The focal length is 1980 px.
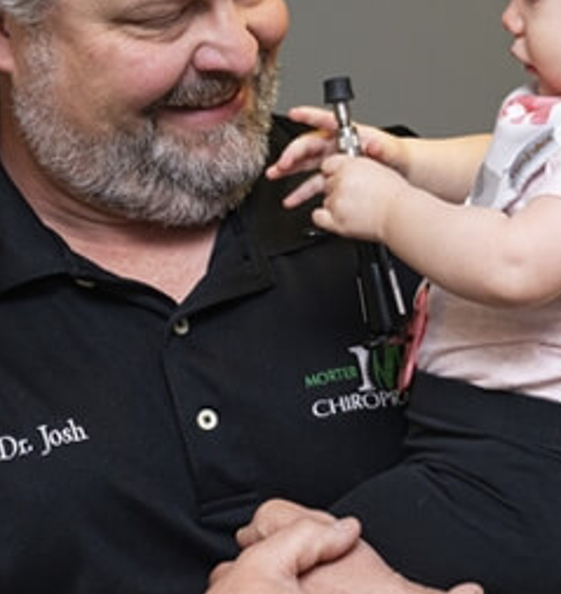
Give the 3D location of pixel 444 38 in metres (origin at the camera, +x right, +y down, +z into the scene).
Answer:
(0.25, -0.39, 2.99)

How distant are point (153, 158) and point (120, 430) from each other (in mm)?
228

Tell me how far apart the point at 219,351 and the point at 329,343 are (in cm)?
10

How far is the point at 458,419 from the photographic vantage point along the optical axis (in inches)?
58.3

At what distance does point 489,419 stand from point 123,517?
32 cm

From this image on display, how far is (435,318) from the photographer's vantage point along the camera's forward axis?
1.53 metres

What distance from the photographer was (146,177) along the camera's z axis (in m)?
1.65

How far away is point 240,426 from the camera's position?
1623 millimetres

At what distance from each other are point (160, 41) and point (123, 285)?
0.21 meters

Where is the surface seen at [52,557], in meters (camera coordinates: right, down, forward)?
(-0.18, 0.21, 1.57)

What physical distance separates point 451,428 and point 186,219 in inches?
12.8

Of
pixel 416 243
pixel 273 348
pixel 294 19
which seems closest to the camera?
pixel 416 243

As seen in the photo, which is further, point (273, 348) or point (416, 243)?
point (273, 348)

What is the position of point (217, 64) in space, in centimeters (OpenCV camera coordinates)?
(-5, -19, 162)

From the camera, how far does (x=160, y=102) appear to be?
163 centimetres

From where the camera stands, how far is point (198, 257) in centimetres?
172

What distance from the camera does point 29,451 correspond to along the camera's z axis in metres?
1.59

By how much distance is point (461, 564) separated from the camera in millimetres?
1446

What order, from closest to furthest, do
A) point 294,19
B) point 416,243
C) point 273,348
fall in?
point 416,243, point 273,348, point 294,19

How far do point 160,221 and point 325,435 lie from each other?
0.23 m

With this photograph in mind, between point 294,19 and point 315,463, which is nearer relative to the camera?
point 315,463

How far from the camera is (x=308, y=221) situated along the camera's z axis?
5.76ft

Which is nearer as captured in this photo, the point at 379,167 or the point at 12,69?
the point at 379,167
